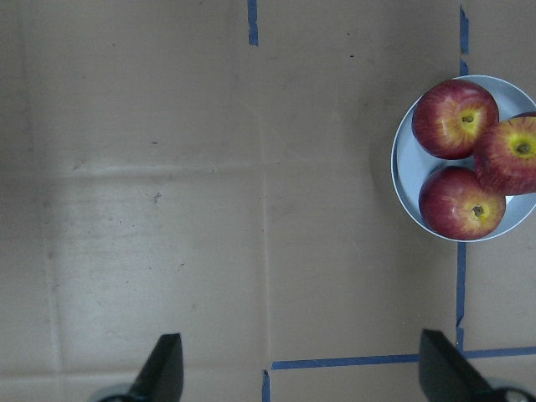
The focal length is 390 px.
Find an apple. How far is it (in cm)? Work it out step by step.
Location: (455, 112)
Endpoints: (424, 94), (478, 137)
Span in pixels = √((478 - 424)² + (137 - 94)²) = 69 px
Real span ≈ 6.5 cm
Depth = focal length × real span / span in pixels = 390 × 6.5 / 69 = 36.7 cm
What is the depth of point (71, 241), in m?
0.432
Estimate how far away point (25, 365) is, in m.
0.444
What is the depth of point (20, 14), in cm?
40.5
